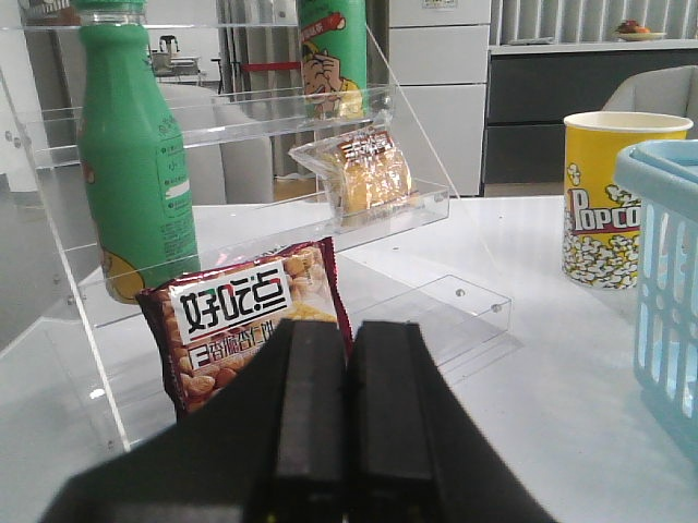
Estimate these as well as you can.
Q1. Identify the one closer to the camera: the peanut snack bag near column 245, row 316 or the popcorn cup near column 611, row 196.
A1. the peanut snack bag

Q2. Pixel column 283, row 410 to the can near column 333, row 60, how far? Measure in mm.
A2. 464 mm

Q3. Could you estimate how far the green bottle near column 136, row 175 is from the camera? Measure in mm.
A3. 341 mm

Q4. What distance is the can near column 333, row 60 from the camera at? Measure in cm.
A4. 50.5 cm

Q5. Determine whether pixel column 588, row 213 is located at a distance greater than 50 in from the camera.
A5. nope

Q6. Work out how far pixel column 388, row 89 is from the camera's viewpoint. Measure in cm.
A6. 54.7 cm

